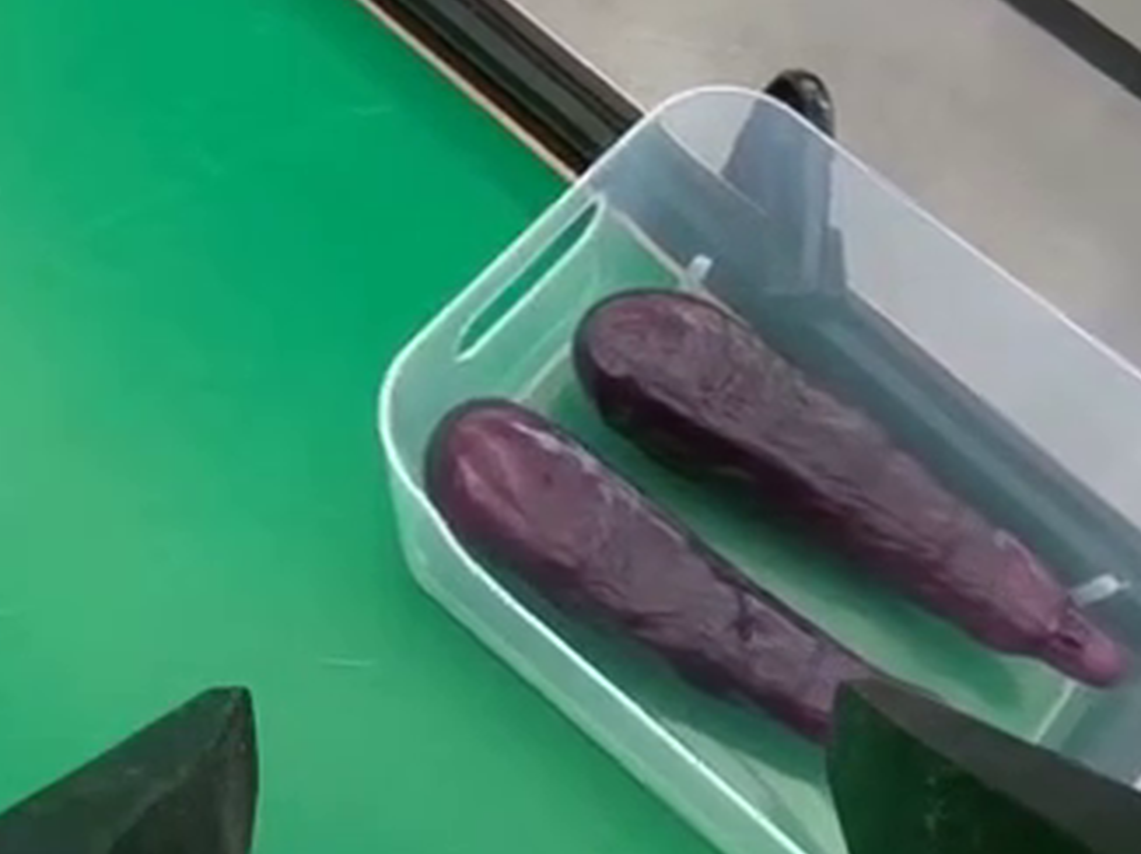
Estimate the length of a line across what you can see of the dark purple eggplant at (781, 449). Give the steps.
Physical size ≈ 16.7 cm
Opposite edges: (592, 312), (1105, 684)
Size in pixels = √((1105 − 592)² + (684 − 312)²) = 634 px
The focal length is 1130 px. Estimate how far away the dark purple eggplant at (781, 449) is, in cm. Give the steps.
Distance = focal length × physical size ÷ size in pixels = 1130 × 16.7 ÷ 634 = 29.8 cm
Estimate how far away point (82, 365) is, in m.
0.33
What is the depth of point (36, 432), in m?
0.33
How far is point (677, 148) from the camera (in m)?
0.29
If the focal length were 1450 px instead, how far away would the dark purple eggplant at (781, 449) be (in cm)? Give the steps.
Distance = focal length × physical size ÷ size in pixels = 1450 × 16.7 ÷ 634 = 38.2 cm
